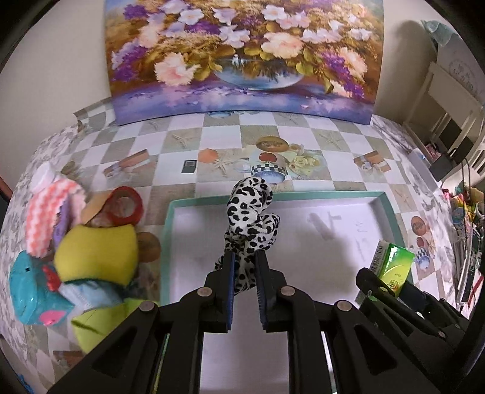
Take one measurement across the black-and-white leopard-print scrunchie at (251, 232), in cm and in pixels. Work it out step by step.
Physical size ≈ 8.0 cm
Edges: (247, 289), (256, 177)
Apparent size = √((256 − 247)² + (289 − 177)²) = 112 px
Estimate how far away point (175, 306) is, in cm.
7.2
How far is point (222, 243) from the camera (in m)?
0.206
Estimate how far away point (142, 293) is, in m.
0.177
